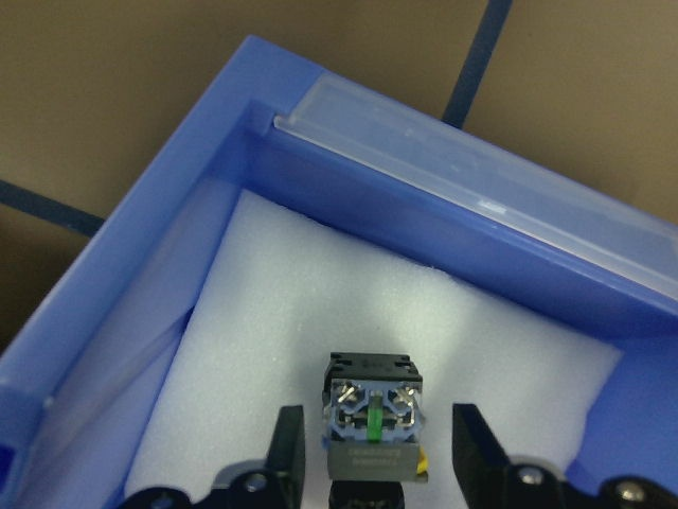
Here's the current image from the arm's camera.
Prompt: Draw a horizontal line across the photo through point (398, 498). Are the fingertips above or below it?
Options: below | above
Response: above

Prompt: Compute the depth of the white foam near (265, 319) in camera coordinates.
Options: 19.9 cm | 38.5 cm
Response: 19.9 cm

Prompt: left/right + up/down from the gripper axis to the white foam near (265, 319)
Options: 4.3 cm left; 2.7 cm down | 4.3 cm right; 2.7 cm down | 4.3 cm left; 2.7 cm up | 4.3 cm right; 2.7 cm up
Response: 4.3 cm left; 2.7 cm up

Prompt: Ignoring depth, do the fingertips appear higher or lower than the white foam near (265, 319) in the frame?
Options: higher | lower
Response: lower

